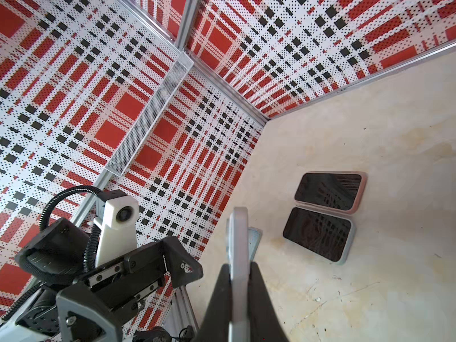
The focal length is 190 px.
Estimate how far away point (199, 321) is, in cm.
53.7
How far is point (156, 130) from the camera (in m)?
0.72
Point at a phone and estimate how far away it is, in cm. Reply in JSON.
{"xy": [321, 232], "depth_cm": 35.8}
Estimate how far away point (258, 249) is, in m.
0.49
